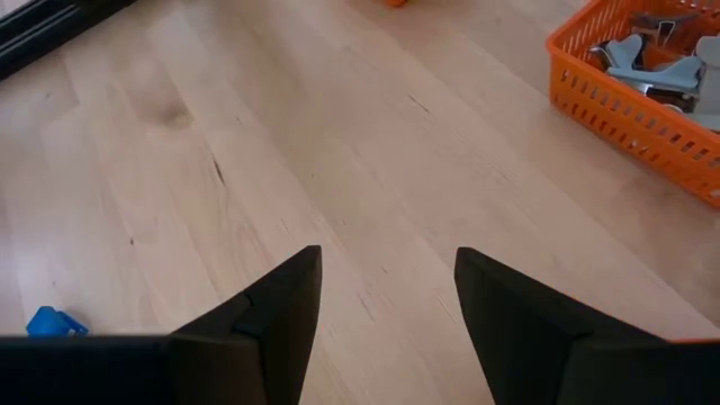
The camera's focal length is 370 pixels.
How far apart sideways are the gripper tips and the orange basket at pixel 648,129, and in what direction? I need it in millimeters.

Right by 161 mm.

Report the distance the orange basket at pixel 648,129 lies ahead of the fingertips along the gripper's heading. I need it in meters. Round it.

0.12 m.

